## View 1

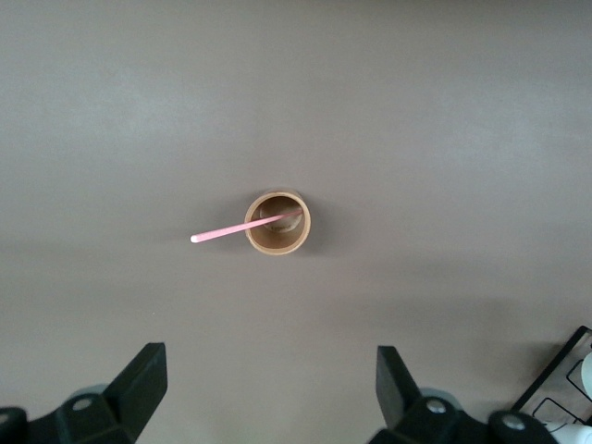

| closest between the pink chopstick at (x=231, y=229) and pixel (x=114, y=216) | The pink chopstick at (x=231, y=229) |
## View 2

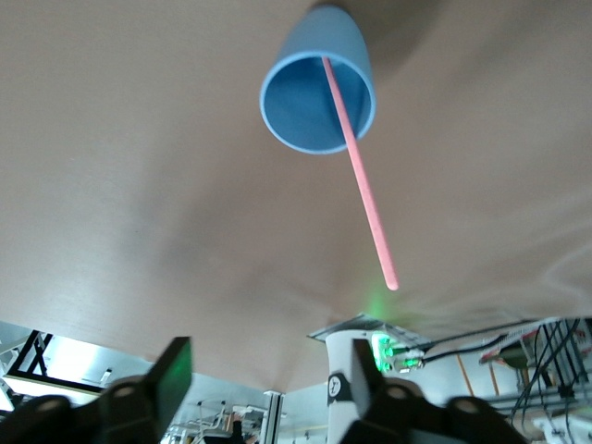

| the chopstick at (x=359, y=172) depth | 9 inches |
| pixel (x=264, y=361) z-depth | 40 inches |
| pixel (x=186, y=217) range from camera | 21 inches |
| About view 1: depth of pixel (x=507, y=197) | 23 inches |
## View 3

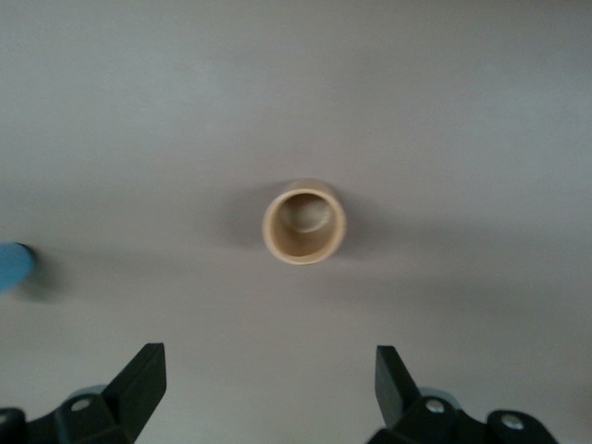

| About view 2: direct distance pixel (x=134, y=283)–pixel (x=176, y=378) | 26 inches |
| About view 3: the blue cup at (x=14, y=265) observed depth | 19 inches |
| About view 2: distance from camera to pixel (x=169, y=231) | 22 inches |
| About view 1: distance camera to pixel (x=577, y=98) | 22 inches |
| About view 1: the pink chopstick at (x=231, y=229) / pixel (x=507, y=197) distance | 18 inches |
